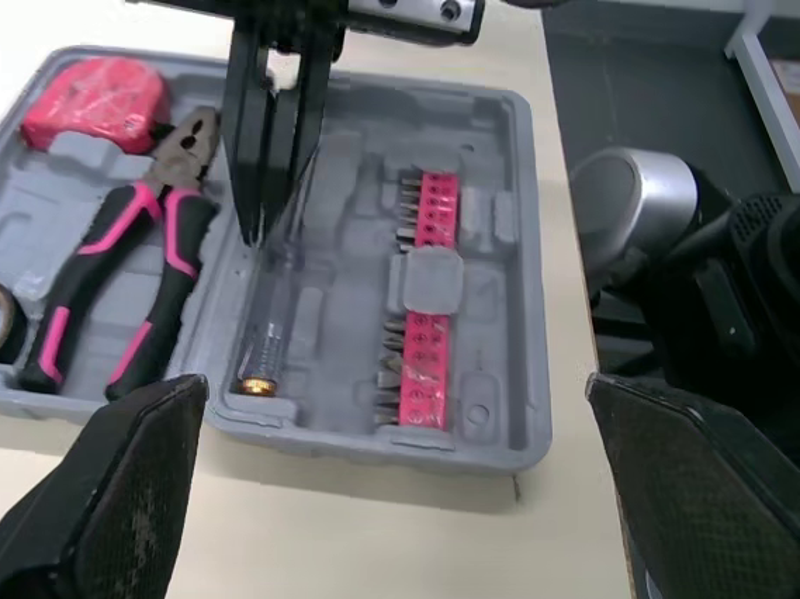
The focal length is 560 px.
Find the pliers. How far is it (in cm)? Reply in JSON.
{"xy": [173, 284], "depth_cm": 20.8}
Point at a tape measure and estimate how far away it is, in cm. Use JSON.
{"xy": [97, 107], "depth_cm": 25.5}
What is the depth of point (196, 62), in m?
0.277
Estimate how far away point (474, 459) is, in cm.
17.1
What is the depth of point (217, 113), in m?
0.263
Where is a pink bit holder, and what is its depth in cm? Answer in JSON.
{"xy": [425, 369], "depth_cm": 19.2}
